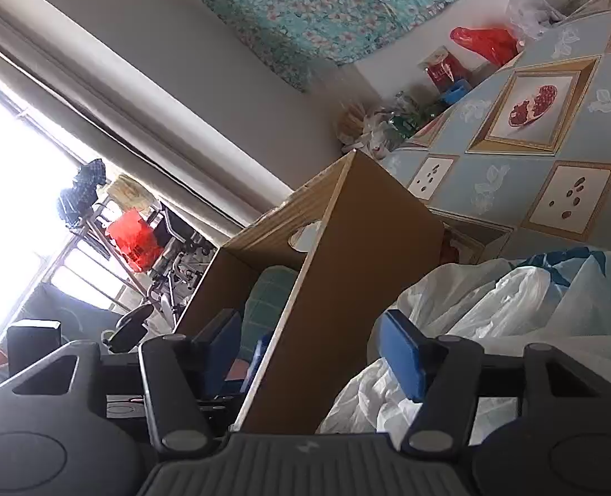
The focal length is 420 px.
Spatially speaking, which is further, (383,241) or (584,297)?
(383,241)

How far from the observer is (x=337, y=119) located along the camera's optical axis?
78.58 inches

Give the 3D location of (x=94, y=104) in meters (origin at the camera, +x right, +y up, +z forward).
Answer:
(-0.895, 0.592, 1.536)

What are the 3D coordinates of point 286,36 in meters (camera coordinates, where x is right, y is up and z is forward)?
(-0.091, 0.984, 1.779)

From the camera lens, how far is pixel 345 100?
1.944 meters

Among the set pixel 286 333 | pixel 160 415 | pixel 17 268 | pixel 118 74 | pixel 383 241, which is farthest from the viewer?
pixel 17 268

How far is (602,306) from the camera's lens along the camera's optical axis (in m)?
0.149

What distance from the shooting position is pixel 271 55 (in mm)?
1884

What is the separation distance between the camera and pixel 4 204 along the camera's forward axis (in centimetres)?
249.5

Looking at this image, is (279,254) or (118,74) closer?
(279,254)

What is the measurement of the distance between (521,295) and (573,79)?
1.055 ft

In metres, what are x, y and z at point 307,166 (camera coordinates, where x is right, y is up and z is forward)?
(0.007, 0.358, 1.810)

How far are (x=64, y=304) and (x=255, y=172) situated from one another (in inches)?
63.30

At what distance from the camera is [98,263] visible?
2646 millimetres

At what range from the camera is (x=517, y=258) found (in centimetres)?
29.8

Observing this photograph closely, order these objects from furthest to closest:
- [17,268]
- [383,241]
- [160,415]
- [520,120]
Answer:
[17,268]
[520,120]
[383,241]
[160,415]

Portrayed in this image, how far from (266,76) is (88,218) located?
4.856 feet

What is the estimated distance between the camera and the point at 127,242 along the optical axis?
2.206 metres

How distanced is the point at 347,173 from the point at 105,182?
7.928 feet

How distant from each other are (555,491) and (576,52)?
479 mm

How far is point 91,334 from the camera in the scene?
232.5 cm

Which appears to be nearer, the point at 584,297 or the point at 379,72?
the point at 584,297

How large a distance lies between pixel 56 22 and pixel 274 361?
1805 millimetres
